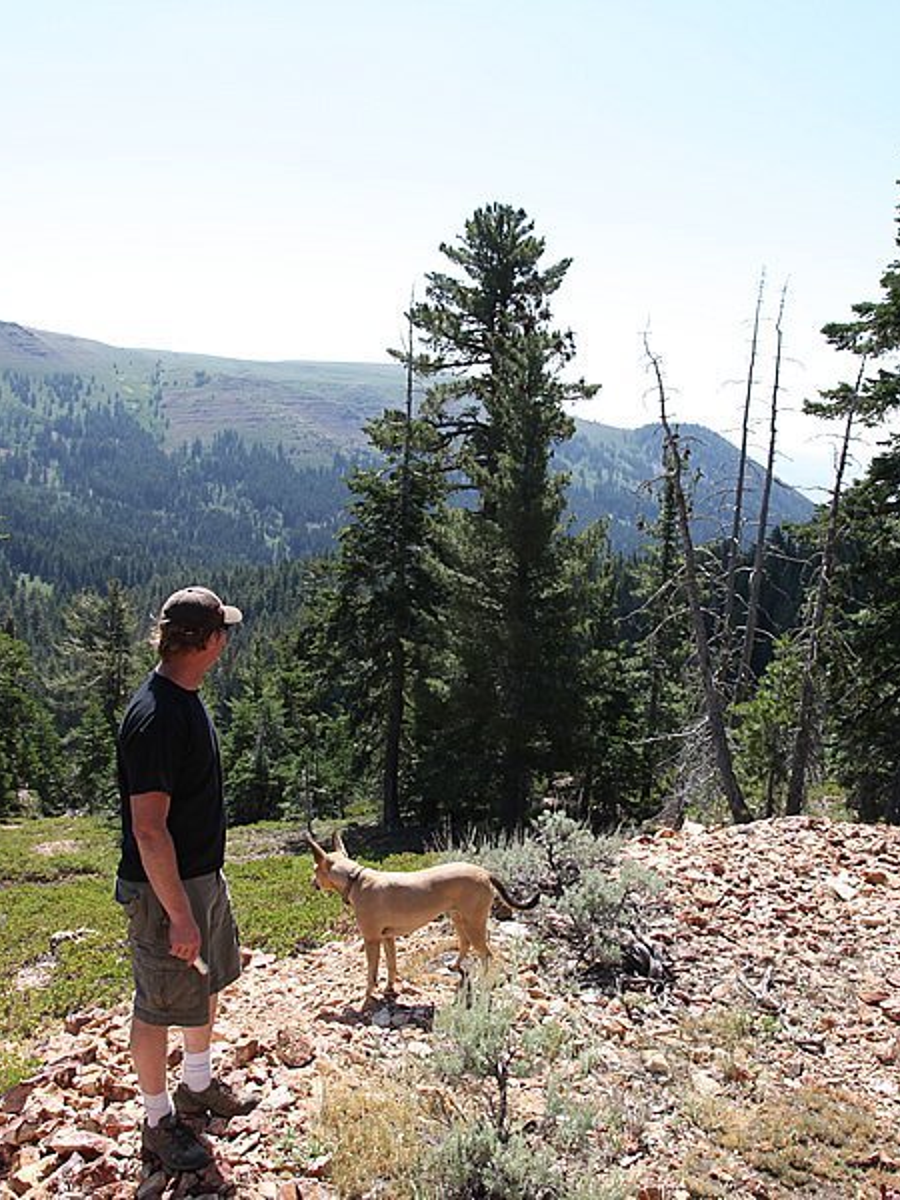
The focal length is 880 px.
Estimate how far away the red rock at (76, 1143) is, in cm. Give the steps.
Endpoints: (50, 1138), (112, 1148)
Real size ≈ 31.5 cm
Apparent size = √((112 - 50)² + (1148 - 1138)²) = 63 px
Depth = focal length · real size / apparent size = 880 · 31.5 / 63 = 440.0 cm
